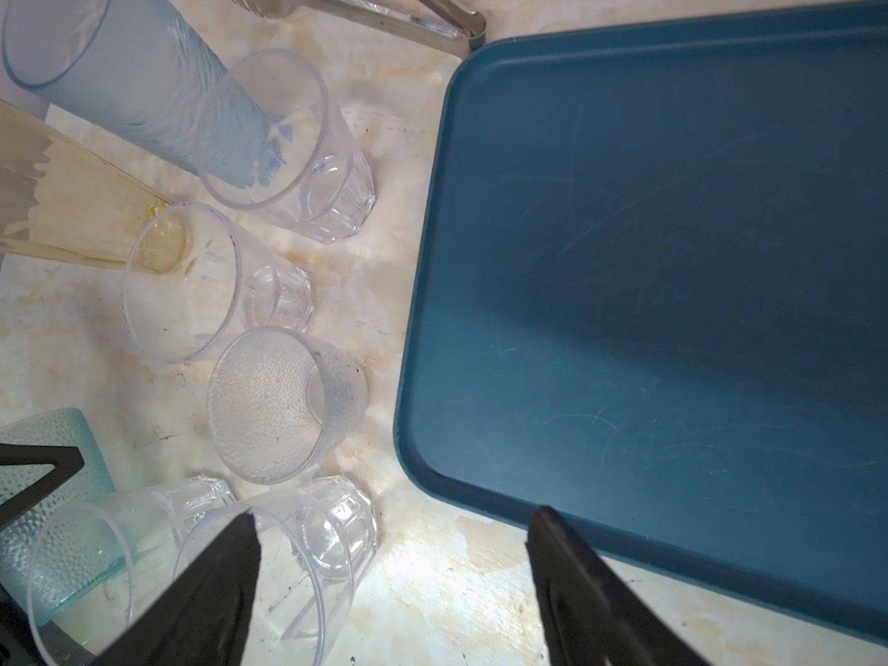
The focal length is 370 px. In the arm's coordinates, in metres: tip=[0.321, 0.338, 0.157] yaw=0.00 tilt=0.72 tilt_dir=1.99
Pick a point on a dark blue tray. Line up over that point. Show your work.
Dark blue tray: pixel (672, 354)
Going straight down, the gripper lands at: (474, 454)
Error right in the picture ≈ 0.105 m
Error up in the picture ≈ 0.053 m
Picture right, in the arm's axes = (cos(yaw), sin(yaw)) = (cos(0.00), sin(0.00)) = (1.000, 0.000)
Picture up, in the arm's axes = (-sin(yaw), cos(yaw)) = (0.000, 1.000)
Move = error right * picture right + error up * picture up = 0.105 * (1.000, 0.000) + 0.053 * (0.000, 1.000) = (0.105, 0.053) m
Goal = tip + move = (0.321, 0.338) + (0.105, 0.053) = (0.426, 0.391) m
Distance to move = sqrt(0.105^2 + 0.053^2) = 0.118 m
Lined up before the move (within 0.02 m)? 0.118 >= 0.02, so no
